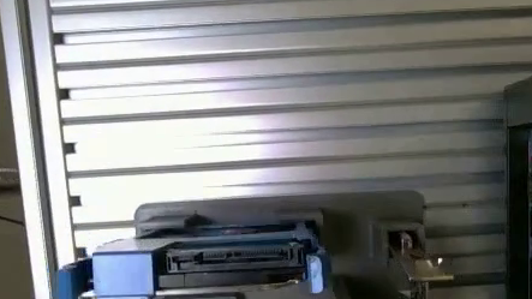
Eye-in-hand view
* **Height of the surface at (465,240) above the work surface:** 0.000 m.
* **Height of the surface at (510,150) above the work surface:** 0.016 m.
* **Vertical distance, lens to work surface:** 0.357 m.
